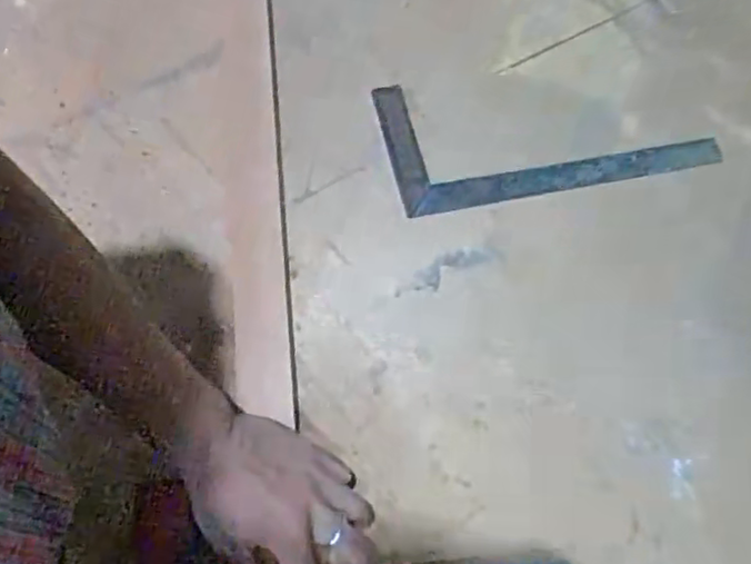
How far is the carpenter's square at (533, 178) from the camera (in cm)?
65.2
